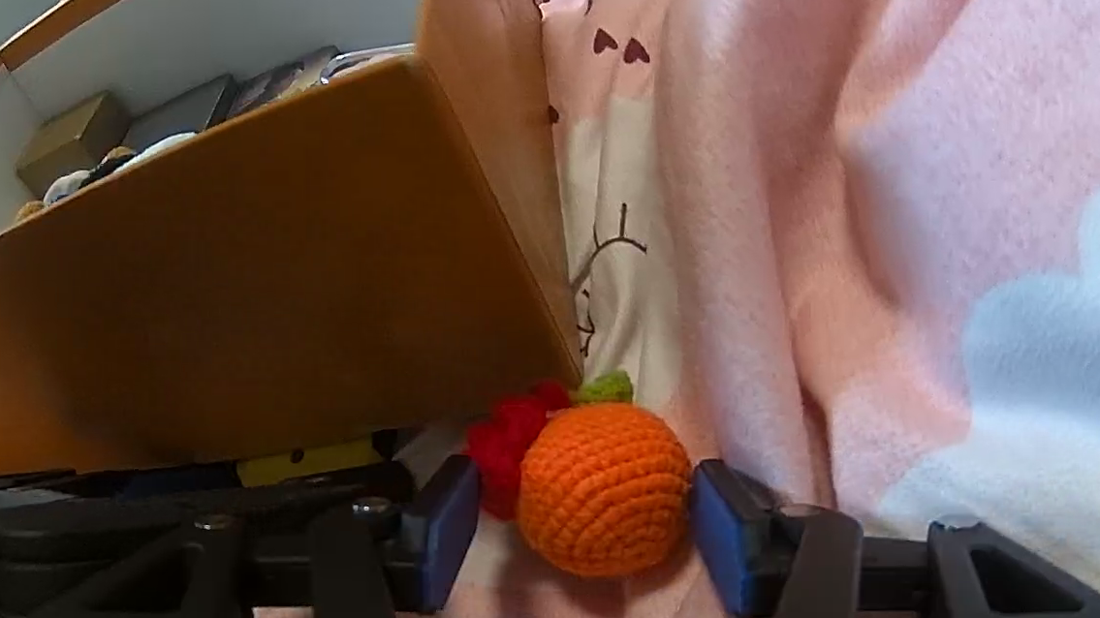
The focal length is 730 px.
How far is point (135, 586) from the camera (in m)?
0.070
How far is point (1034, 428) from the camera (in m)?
0.095
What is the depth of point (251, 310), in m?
0.162
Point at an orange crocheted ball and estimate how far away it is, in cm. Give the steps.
Pixel: (602, 479)
Endpoints: (597, 576), (609, 403)
Span in pixels = √((609 - 597)² + (576 - 403)²) = 173 px
Real span ≈ 3.3 cm
Distance = focal length · real span / span in pixels = 730 · 3.3 / 173 = 13.9 cm
